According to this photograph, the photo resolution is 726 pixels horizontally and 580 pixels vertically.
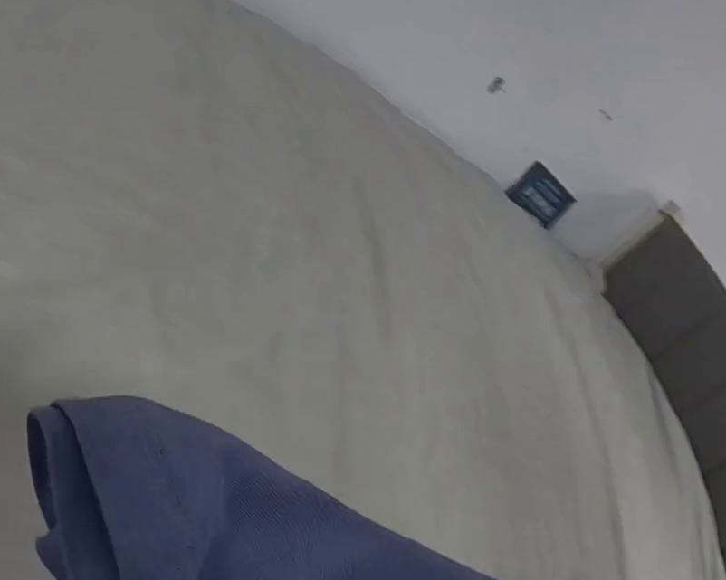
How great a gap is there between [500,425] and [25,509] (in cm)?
39.4

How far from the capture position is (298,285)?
348 millimetres

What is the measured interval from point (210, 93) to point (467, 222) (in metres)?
0.432

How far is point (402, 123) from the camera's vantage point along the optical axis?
0.963 m

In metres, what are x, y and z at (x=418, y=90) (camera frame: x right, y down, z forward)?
(0.147, -0.438, 1.128)

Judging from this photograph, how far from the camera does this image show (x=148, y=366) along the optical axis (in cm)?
22.2

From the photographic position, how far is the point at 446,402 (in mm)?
401

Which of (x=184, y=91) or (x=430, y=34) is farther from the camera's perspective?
(x=430, y=34)

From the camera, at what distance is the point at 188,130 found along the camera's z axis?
0.385 meters

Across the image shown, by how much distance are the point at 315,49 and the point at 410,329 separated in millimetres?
727

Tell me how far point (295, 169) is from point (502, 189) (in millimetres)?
969

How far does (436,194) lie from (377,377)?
465mm

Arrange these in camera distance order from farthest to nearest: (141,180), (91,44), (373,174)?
(373,174), (91,44), (141,180)

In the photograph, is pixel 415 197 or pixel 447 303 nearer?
pixel 447 303

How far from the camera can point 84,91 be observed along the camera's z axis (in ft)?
1.079

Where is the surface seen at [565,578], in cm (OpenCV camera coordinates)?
(19.9, 23.5, 40.0)

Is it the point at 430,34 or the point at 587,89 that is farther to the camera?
the point at 587,89

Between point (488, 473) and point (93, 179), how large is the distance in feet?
1.155

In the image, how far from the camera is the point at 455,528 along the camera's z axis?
320 millimetres

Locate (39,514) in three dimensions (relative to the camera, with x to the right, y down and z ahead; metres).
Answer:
(-0.112, 0.081, 0.145)

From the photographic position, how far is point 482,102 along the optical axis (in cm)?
116.5

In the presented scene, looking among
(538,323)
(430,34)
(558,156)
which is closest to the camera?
(538,323)

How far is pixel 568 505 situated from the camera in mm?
478
